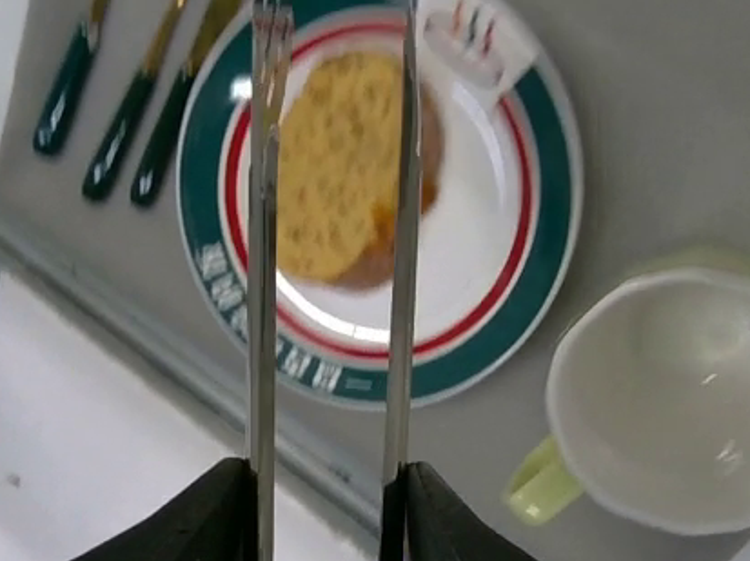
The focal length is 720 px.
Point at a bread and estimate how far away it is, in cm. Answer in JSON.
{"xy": [342, 126], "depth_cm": 31.6}
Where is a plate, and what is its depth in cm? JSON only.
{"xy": [500, 229], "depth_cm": 31.9}
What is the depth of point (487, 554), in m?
0.093
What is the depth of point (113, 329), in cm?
44.0
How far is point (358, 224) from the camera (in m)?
0.325
